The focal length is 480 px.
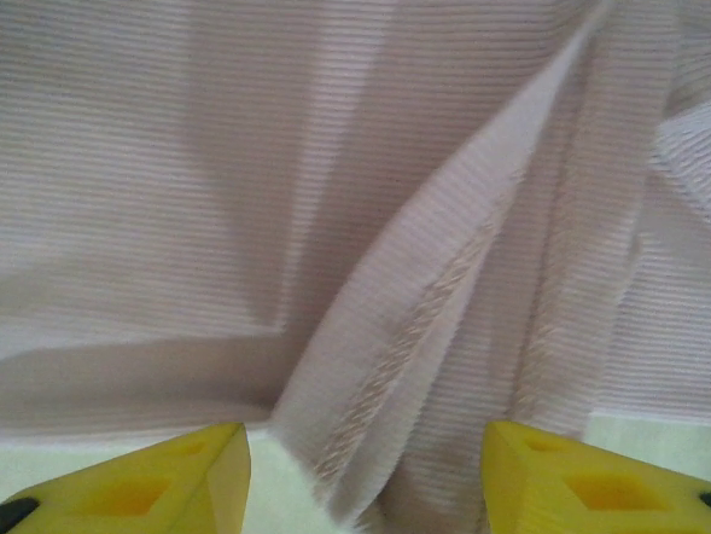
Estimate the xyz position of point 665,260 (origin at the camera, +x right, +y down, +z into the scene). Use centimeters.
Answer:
(7.5, -0.2, 11.4)

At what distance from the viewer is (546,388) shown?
0.11 m

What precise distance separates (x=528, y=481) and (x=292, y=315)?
6.5cm

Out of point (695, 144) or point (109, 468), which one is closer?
point (109, 468)

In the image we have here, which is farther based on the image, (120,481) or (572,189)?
(572,189)

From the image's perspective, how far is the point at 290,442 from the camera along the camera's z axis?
10.3 centimetres

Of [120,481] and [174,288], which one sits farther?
[174,288]

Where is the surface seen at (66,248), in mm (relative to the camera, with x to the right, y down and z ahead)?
(-69, -4, 112)

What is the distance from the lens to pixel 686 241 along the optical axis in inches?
4.44

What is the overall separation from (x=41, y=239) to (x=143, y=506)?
0.238 ft

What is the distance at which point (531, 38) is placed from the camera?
0.349ft

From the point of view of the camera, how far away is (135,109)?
0.363 feet

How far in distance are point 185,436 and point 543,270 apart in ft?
0.27

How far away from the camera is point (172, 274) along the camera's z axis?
11.4 centimetres

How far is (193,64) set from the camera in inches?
4.31

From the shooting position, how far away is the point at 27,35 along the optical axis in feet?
0.36

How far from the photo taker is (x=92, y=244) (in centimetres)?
11.3

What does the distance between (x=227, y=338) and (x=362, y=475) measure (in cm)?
4.5

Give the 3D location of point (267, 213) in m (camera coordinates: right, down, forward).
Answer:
(-0.021, -0.013, 0.112)

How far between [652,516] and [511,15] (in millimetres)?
100
